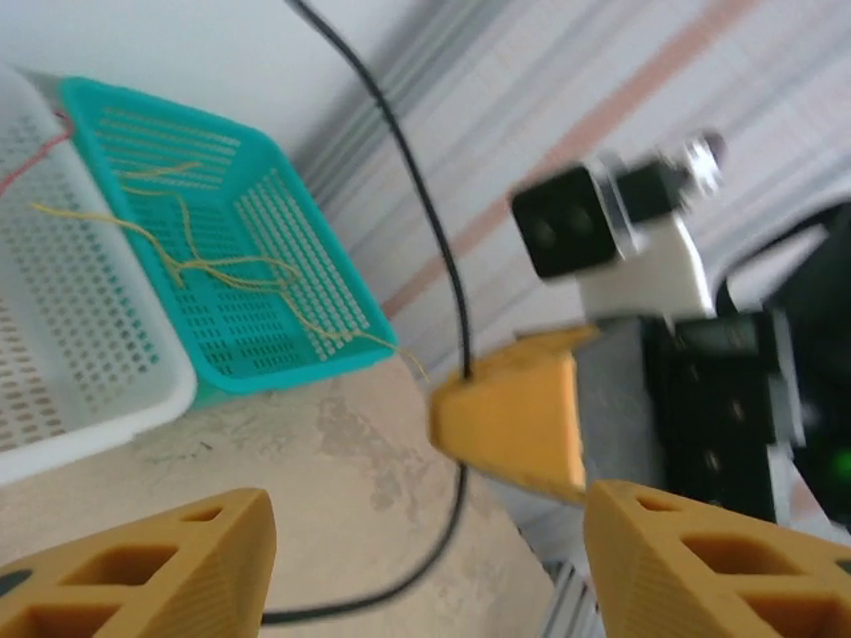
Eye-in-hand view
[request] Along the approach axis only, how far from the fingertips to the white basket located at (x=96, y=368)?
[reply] 10.5 in.
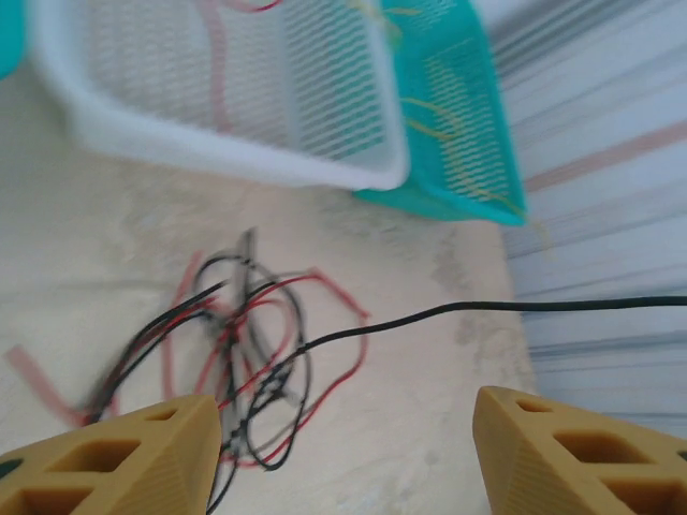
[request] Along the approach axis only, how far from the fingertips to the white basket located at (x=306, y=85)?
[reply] 14.7 in.
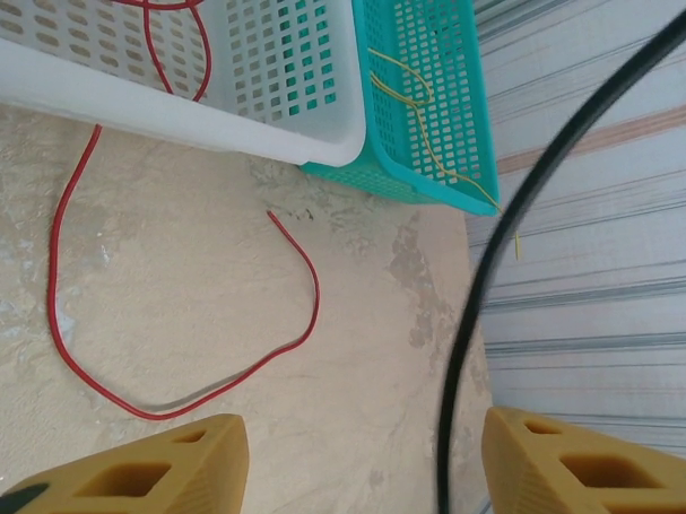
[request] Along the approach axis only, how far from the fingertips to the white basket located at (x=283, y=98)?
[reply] 10.1 in.
